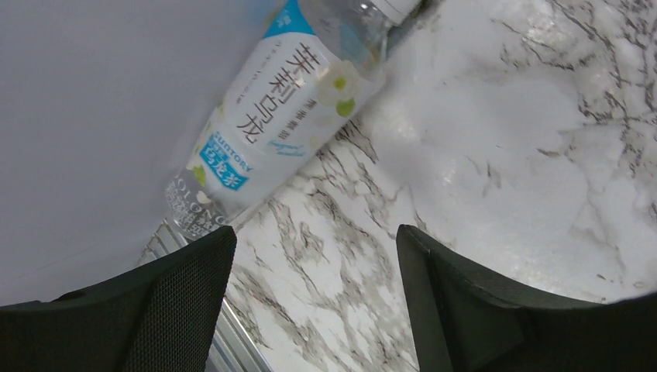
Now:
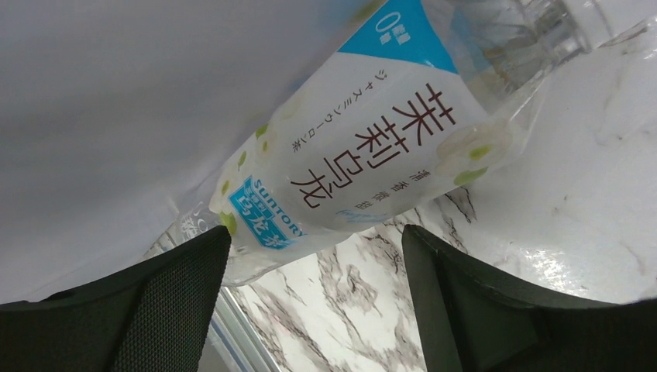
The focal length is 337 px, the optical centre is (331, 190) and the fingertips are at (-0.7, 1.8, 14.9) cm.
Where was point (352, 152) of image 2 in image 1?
[269, 95]
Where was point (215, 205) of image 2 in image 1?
[190, 163]
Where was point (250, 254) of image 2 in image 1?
[217, 199]
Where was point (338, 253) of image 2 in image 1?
[291, 213]
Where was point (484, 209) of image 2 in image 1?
[381, 149]
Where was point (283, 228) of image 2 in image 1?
[236, 166]
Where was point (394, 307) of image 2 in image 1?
[337, 251]
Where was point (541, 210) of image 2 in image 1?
[414, 142]
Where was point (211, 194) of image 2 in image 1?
[188, 158]
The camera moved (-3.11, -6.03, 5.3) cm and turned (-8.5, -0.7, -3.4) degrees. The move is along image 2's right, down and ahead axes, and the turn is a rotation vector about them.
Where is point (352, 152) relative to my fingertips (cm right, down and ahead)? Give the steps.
Same point in image 1: (269, 95)
Lens distortion: small
With the camera's turn undone = (269, 95) rotated by (8.5, 0.7, 3.4) degrees = (277, 35)
Disparity in y = 35 − 152 = -117 px
Pixels from centre = 35 − 190 = -155 px
Depth = (focal length × move down − pixels from centre × move ahead) / disparity = (337 × (-6.03) − (-155) × 5.3) / (-117) = (-2032.11 − (-821.5)) / (-117) = -1210.61 / (-117) = 10.3 cm
Right of the camera = (x − centre x) × depth / focal length = (352 − 331) × 10.3 / 337 = 0.6 cm
Down from the camera = (y − centre y) × depth / focal length = (152 − 190) × 10.3 / 337 = -1.2 cm
From the fingertips = (right, down, depth) − fingertips = (0.6, -1.2, 10.3) − (-0.7, 1.8, 14.9) = (1.3, -3.0, -4.6) cm
Between the fingers? no
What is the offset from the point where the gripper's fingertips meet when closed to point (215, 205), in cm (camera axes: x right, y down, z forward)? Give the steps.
Same point in image 1: (190, 163)
Lens distortion: small
With the camera's turn undone = (190, 163) rotated by (8.5, 0.7, 3.4) degrees = (195, 104)
Disparity in y = 104 − 205 = -101 px
Pixels from centre = 104 − 190 = -86 px
Depth = (focal length × move down − pixels from centre × move ahead) / disparity = (337 × (-6.03) − (-86) × 5.3) / (-101) = (-2032.11 − (-455.8)) / (-101) = -1576.31 / (-101) = 15.6 cm
Right of the camera = (x − centre x) × depth / focal length = (215 − 331) × 15.6 / 337 = -5.4 cm
Down from the camera = (y − centre y) × depth / focal length = (205 − 190) × 15.6 / 337 = 0.7 cm
From the fingertips = (right, down, depth) − fingertips = (-5.4, 0.7, 15.6) − (-0.7, 1.8, 14.9) = (-4.7, -1.1, 0.7) cm
Between the fingers? maybe
